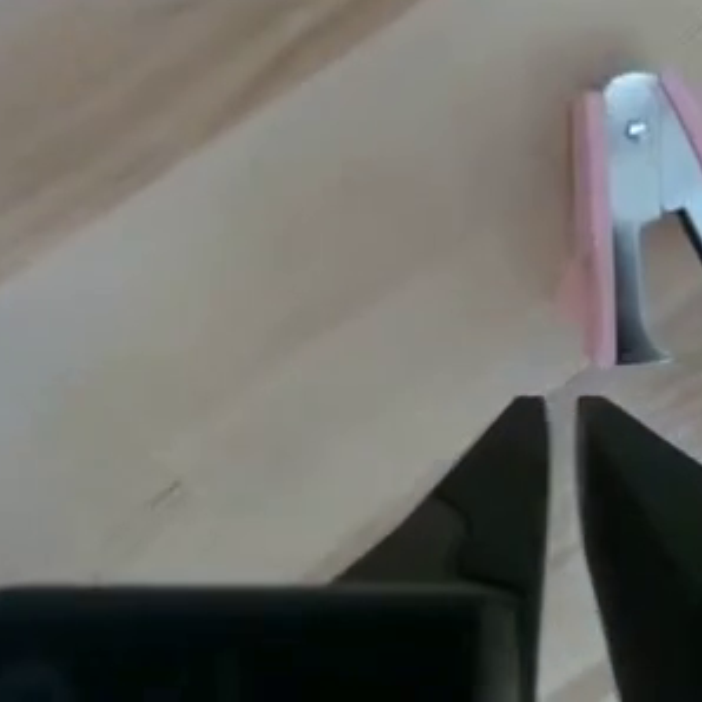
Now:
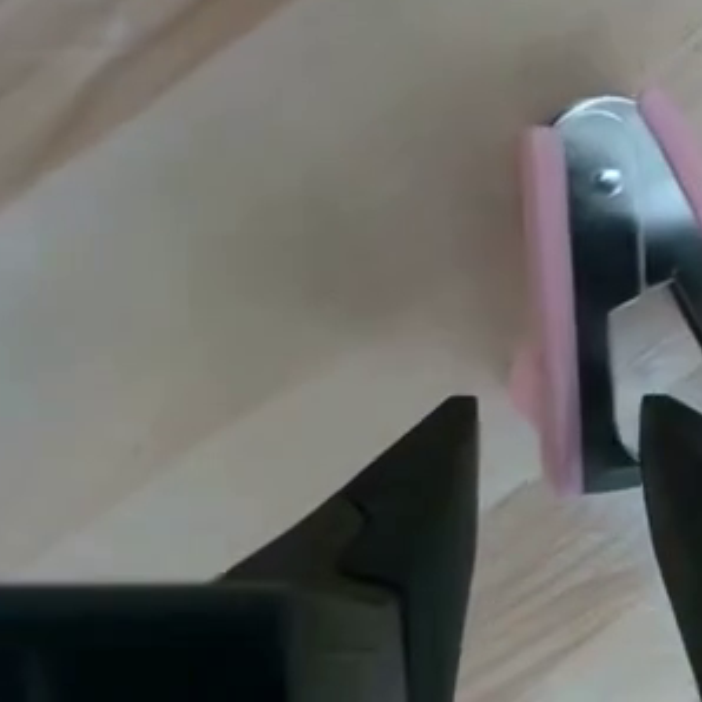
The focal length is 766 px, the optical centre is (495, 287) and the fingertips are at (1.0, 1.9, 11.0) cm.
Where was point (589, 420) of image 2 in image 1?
[624, 305]
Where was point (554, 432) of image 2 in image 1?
[594, 317]
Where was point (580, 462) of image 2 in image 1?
[615, 340]
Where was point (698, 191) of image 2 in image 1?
out of view
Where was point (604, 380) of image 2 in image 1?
[632, 280]
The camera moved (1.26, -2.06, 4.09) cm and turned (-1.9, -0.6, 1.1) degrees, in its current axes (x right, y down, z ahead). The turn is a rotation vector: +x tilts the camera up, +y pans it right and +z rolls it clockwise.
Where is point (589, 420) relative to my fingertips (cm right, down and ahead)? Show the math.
Match in image 1: (624, 305)
Lens distortion: small
Corrected for the turn = (624, 305) rotated by (1.9, 0.6, -1.1) degrees = (632, 277)
Disparity in y = 277 - 420 = -143 px
Pixels from centre = 277 - 287 = -10 px
Depth = (focal length * move down - pixels from centre * move ahead) / disparity = (766 * (-2.06) - (-10) * 4.09) / (-143) = (-1577.96 - (-40.9)) / (-143) = -1537.06 / (-143) = 10.7 cm
Right of the camera = (x - centre x) * depth / focal length = (589 - 495) * 10.7 / 766 = 1.3 cm
Down from the camera = (y - centre y) * depth / focal length = (420 - 287) * 10.7 / 766 = 1.9 cm
Offset = (right, down, depth) - fingertips = (1.3, 1.9, 10.7) - (1.0, 1.9, 11.0) = (0.3, 0.0, -0.3) cm
Between the fingers? yes
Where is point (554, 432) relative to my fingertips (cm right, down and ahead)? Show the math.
Match in image 1: (594, 317)
Lens distortion: small
Corrected for the turn = (594, 317) rotated by (1.9, 0.6, -1.1) degrees = (602, 290)
Disparity in y = 290 - 432 = -142 px
Pixels from centre = 290 - 287 = 3 px
Depth = (focal length * move down - pixels from centre * move ahead) / disparity = (766 * (-2.06) - 3 * 4.09) / (-142) = (-1577.96 - 12.27) / (-142) = -1590.23 / (-142) = 11.2 cm
Right of the camera = (x - centre x) * depth / focal length = (554 - 495) * 11.2 / 766 = 0.9 cm
Down from the camera = (y - centre y) * depth / focal length = (432 - 287) * 11.2 / 766 = 2.1 cm
Offset = (right, down, depth) - fingertips = (0.9, 2.1, 11.2) - (1.0, 1.9, 11.0) = (-0.1, 0.2, 0.2) cm
Between the fingers? yes
